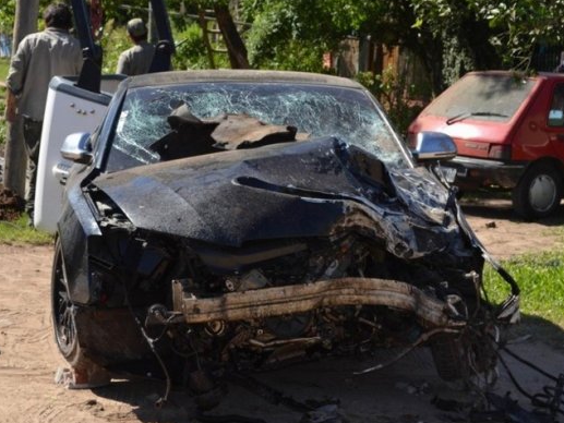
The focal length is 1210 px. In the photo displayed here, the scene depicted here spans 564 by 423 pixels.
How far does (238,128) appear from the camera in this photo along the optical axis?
676 cm

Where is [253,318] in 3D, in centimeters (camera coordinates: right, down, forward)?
(-13, 48, 544)

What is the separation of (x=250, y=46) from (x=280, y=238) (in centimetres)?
1389

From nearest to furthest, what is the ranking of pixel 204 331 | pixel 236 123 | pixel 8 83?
1. pixel 204 331
2. pixel 236 123
3. pixel 8 83

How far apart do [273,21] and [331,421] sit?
13.0m

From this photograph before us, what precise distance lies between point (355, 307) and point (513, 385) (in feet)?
4.89

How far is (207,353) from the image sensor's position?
5.80m

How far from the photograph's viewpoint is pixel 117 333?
592 centimetres

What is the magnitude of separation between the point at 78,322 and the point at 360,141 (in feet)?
7.31

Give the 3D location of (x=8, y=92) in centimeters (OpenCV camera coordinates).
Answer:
(-262, -114, 1158)

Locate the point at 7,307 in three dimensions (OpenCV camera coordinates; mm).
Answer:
(-1899, 667, 8370)

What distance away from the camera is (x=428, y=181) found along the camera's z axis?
669 cm

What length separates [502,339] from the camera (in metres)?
6.10

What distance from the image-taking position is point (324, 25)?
17770mm

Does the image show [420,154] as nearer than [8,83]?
Yes

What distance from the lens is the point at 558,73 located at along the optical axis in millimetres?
14235

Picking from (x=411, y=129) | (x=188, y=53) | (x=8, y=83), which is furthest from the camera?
(x=188, y=53)

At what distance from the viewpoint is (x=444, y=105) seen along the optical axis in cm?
1426

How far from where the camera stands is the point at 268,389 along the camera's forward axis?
5.86m

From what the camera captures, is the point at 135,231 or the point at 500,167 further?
the point at 500,167

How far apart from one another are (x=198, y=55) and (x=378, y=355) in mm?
15200

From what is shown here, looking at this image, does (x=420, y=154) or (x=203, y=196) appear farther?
(x=420, y=154)

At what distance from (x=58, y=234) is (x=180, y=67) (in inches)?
602
